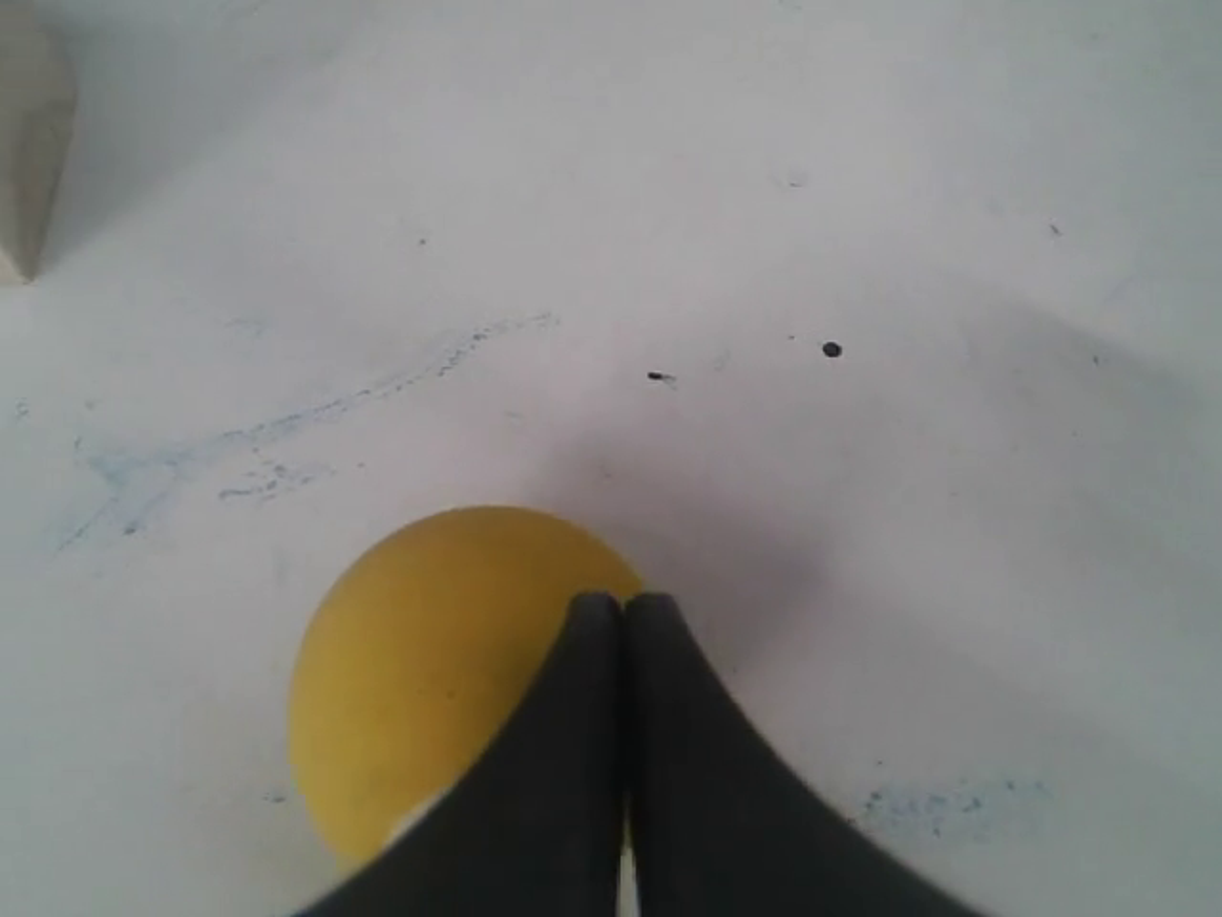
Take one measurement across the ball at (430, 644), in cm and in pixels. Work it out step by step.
True span ≈ 5.0 cm
Endpoints: (298, 783), (553, 517)
Apparent span = √((553 − 298)² + (783 − 517)²) = 368 px
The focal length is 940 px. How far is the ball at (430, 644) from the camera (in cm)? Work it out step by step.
Depth = focal length × true span / apparent span = 940 × 5.0 / 368 = 12.8 cm
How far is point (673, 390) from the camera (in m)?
0.204
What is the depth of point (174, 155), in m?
0.234
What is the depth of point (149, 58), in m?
0.252
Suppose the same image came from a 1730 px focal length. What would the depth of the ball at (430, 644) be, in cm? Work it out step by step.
Depth = focal length × true span / apparent span = 1730 × 5.0 / 368 = 23.5 cm
